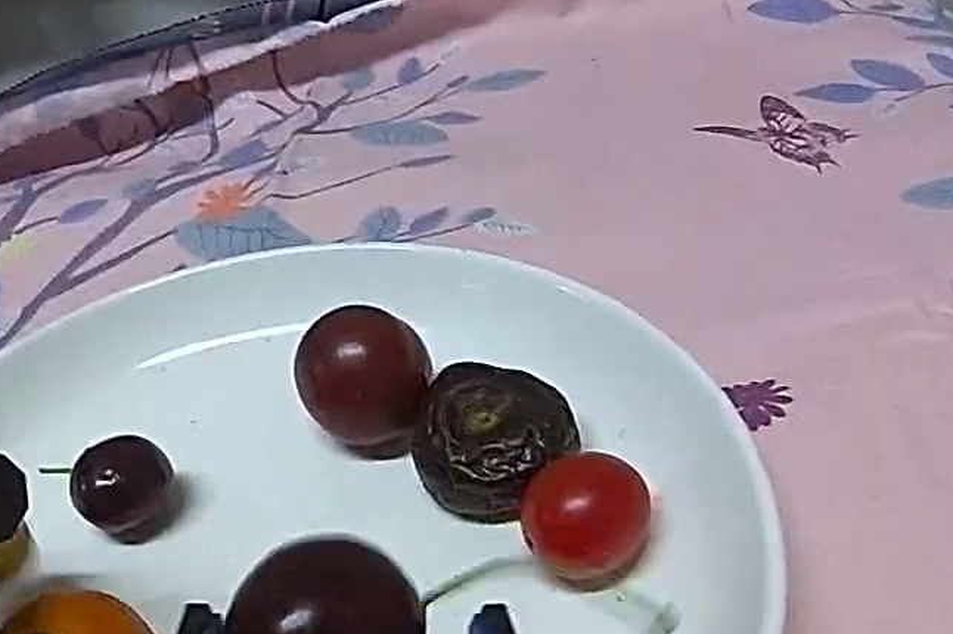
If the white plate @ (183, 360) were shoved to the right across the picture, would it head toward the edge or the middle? the middle
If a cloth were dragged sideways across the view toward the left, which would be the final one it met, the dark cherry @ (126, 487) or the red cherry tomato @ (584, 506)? the dark cherry
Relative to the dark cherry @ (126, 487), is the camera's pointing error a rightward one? yes
